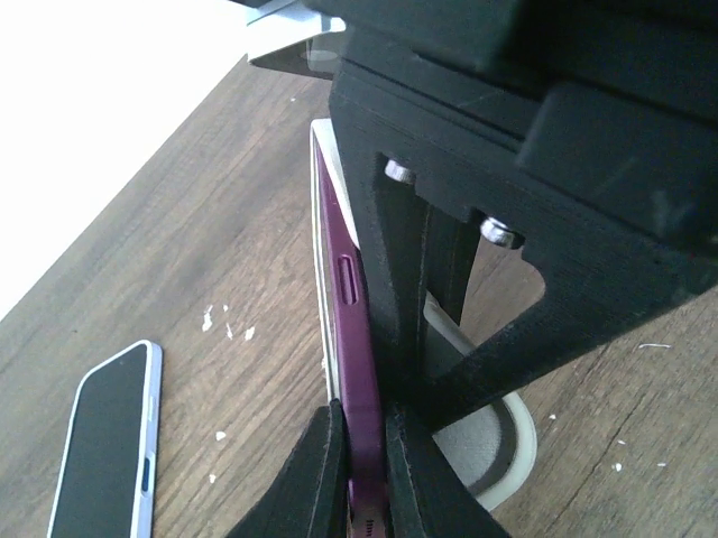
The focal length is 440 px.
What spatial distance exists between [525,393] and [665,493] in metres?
0.057

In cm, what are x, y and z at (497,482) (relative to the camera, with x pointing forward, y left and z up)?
(8.8, -2.7, -4.2)

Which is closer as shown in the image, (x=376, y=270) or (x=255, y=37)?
(x=376, y=270)

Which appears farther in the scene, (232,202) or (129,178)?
(129,178)

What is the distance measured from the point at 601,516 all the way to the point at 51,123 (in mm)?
544

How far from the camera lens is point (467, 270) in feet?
0.368

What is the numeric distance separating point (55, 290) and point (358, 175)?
489 mm

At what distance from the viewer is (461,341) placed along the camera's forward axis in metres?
0.097

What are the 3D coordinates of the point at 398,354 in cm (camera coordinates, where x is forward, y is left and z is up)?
(9.9, -0.8, -1.8)

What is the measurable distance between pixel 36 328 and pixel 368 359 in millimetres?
470

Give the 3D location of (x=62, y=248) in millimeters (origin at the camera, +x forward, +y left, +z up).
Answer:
(490, 339, 28)

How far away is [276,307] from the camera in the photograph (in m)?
0.284

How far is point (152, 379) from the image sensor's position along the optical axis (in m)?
0.291

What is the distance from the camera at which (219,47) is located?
510 mm

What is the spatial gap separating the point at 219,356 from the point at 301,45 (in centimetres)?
22.4

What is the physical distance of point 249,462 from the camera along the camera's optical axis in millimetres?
235

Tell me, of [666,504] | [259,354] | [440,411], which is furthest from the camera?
[259,354]

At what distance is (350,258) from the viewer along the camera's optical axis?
0.107 meters

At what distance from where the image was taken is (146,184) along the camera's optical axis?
1.556 feet

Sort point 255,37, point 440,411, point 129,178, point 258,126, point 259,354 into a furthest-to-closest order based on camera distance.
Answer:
1. point 129,178
2. point 258,126
3. point 259,354
4. point 255,37
5. point 440,411

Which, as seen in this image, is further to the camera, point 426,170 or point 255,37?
point 255,37

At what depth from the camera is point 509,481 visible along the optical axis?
87mm

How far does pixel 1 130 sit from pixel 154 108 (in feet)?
0.468
